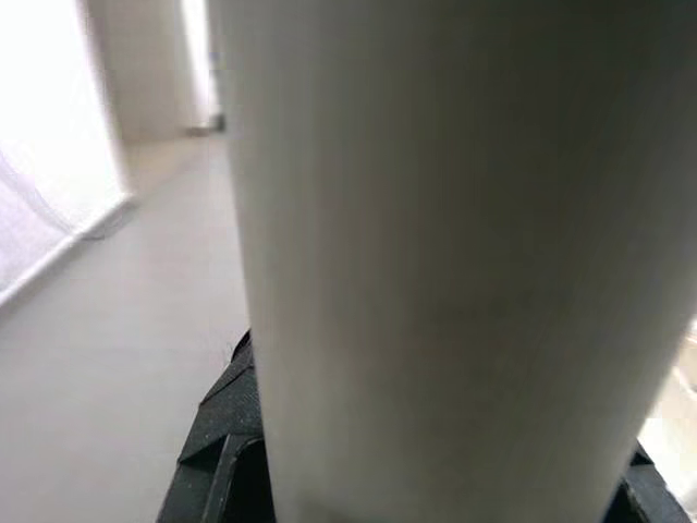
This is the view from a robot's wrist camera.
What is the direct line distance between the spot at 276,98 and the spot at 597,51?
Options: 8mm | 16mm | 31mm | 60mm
31mm

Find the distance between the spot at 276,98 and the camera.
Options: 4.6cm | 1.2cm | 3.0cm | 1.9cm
4.6cm

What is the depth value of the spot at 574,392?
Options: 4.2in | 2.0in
2.0in

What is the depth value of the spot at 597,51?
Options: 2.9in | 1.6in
1.6in

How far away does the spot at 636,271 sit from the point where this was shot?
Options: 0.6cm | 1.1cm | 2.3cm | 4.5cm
4.5cm

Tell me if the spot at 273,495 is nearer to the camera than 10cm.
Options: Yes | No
Yes

